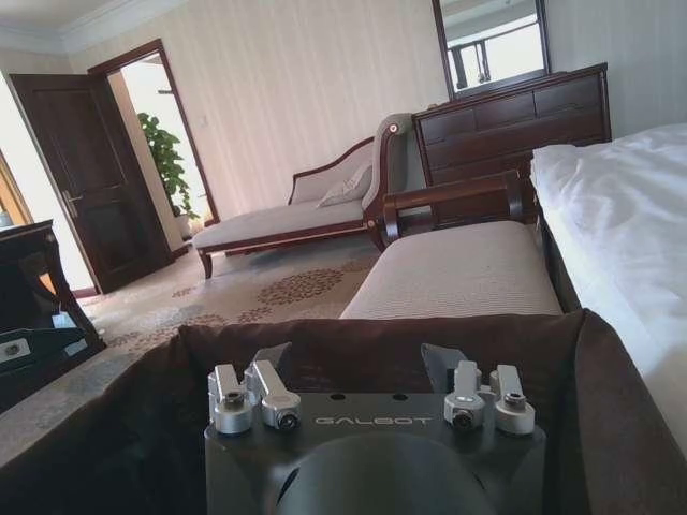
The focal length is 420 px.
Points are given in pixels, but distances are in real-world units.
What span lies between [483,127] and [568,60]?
32.81 inches

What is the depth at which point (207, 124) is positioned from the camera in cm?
383.3

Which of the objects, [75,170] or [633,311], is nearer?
[633,311]

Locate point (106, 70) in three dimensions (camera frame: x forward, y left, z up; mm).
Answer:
(3964, 2208, 1825)

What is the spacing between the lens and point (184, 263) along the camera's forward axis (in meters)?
4.409

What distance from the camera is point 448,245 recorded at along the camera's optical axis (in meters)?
1.280

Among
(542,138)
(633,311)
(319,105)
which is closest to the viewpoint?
(633,311)

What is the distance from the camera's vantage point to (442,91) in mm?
3171

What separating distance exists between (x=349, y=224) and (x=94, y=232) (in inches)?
94.05

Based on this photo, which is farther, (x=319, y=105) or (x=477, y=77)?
(x=319, y=105)

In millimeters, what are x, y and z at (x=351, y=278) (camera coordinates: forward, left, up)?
(2625, -79, -106)

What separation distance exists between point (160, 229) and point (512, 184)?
153.31 inches

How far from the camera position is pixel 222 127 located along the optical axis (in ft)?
12.459

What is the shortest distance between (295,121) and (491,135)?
1651 millimetres

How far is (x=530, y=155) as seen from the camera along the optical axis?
8.808 feet

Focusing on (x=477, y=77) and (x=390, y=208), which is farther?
(x=477, y=77)

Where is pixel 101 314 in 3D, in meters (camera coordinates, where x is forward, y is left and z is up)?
(3.280, 1.863, -0.420)

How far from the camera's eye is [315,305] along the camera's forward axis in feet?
7.718

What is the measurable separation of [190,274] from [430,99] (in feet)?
8.357

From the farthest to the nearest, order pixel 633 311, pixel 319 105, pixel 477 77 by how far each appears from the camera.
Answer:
pixel 319 105
pixel 477 77
pixel 633 311

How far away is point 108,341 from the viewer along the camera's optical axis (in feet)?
8.590

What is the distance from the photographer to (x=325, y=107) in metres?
3.475

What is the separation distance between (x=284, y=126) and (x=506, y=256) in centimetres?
293.0
